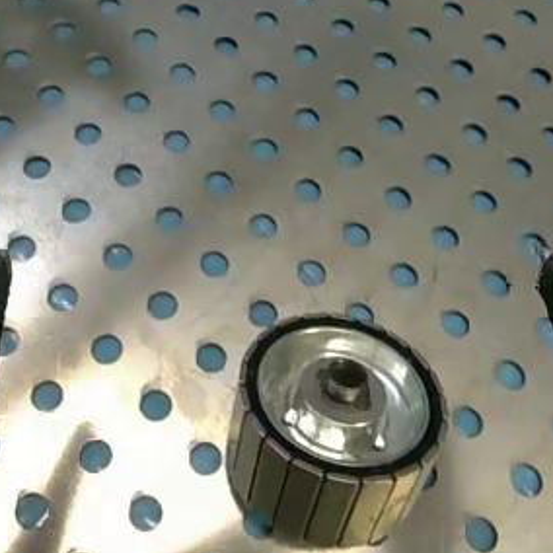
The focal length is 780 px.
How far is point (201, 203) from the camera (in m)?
0.18
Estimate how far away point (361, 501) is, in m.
0.12
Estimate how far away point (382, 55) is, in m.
0.21
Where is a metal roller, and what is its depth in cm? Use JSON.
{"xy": [339, 411], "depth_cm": 12.9}
